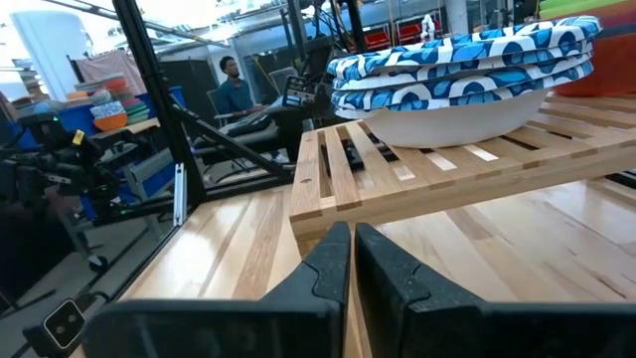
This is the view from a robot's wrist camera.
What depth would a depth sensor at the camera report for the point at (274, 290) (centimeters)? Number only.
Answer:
6.3
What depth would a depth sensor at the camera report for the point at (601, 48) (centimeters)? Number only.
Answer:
25.4
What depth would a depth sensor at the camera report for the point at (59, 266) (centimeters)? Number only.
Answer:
273.0
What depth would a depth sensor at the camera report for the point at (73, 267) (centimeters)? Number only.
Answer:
264.2
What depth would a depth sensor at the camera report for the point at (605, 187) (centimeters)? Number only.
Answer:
43.8
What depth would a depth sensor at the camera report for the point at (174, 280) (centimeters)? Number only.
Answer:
47.8
